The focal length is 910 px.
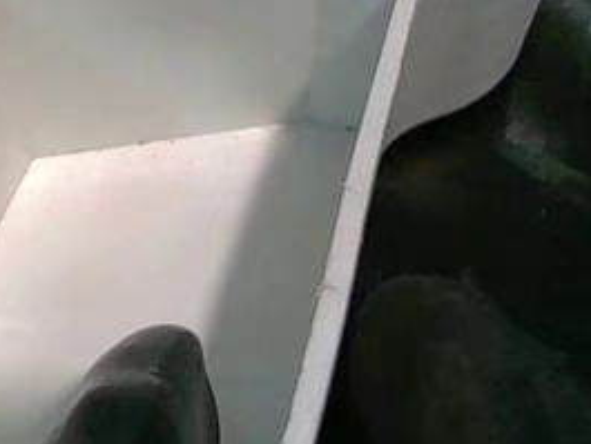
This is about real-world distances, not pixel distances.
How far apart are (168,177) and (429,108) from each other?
0.045 meters

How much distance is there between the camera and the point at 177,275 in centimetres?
14.0

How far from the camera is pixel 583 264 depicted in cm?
14.4

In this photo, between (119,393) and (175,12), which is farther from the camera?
(175,12)

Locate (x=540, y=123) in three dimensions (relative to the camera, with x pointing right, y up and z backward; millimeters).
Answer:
(42, 17, -162)

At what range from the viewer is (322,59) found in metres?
0.149

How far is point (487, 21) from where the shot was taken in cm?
14.5

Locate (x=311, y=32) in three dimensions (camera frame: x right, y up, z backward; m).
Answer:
(0.002, 0.030, -0.146)

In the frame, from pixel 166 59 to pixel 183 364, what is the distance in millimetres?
76

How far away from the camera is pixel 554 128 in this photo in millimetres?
162

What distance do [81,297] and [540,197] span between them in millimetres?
76

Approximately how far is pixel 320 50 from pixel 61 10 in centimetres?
4.2

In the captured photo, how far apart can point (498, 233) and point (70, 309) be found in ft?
0.226

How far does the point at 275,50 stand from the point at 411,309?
70mm

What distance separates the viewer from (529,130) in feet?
0.532

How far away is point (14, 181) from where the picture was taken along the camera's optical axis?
0.511 ft

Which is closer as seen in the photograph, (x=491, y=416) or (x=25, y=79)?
(x=491, y=416)

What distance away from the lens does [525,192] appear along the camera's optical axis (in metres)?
0.154

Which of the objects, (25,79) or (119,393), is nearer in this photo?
(119,393)

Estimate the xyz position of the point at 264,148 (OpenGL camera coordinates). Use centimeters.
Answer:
(-0.6, 1.2, -15.5)

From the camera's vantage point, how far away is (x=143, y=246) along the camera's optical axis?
14.5 centimetres
